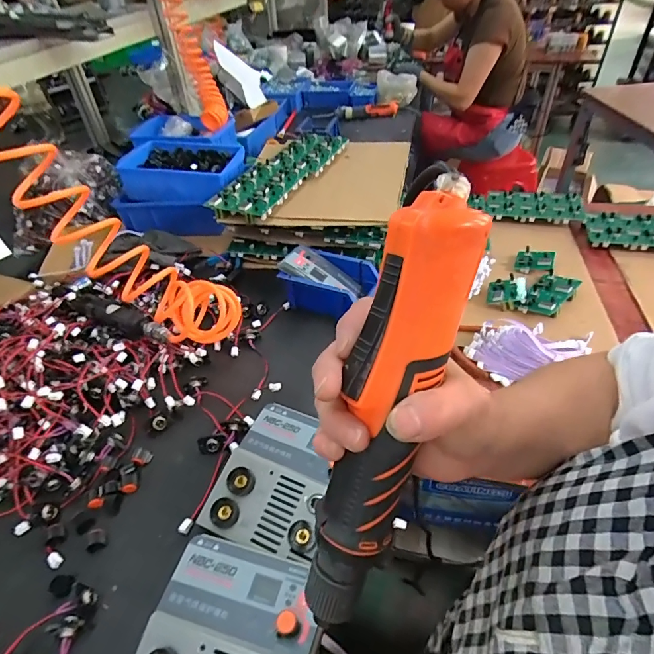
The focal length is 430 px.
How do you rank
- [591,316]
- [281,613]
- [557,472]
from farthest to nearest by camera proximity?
[591,316], [281,613], [557,472]

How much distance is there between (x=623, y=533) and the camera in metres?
0.198

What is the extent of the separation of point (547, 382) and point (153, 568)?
441 millimetres

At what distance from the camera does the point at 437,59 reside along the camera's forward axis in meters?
2.135

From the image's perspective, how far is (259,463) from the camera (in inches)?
20.06

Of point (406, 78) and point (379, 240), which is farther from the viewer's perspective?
point (406, 78)

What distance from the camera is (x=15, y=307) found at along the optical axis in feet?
2.426

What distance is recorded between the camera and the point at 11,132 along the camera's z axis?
168.6cm

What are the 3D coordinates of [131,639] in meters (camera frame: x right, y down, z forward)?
(-0.192, 0.306, 0.417)

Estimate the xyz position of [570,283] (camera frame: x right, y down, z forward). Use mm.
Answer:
(449, -80, 784)

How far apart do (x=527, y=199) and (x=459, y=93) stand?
100.1 cm

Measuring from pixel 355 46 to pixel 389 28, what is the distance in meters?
0.547

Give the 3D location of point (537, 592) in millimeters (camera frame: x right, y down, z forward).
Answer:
(107, 134, 215)

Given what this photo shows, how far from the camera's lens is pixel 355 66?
6.725 feet

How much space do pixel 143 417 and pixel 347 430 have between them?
495 millimetres

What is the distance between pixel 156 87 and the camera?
4.245ft

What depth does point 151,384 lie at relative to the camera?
61.6 cm

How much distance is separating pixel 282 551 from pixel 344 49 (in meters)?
2.474

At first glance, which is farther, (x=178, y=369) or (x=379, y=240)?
(x=379, y=240)

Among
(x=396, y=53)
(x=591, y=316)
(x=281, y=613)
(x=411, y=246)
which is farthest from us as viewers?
(x=396, y=53)

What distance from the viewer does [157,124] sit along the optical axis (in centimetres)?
121.1

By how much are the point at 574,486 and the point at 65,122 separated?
6.789ft

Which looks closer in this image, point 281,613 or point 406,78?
point 281,613
